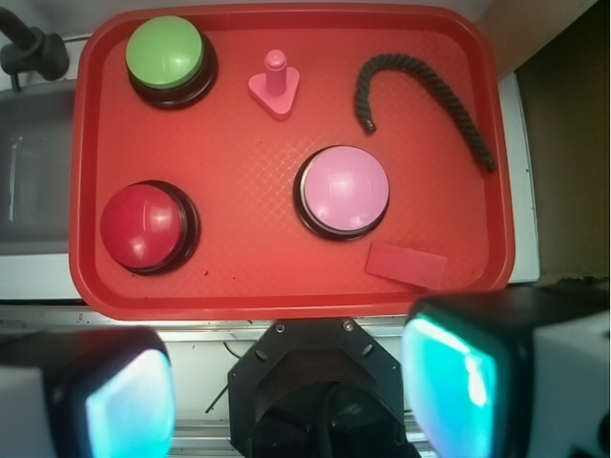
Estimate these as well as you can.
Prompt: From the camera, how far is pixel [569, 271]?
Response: approx. 10.7 inches

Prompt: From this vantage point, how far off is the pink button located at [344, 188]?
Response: approx. 10.5 inches

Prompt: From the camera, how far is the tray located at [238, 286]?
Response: approx. 11.5 inches

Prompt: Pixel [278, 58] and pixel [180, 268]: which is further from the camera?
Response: pixel [180, 268]

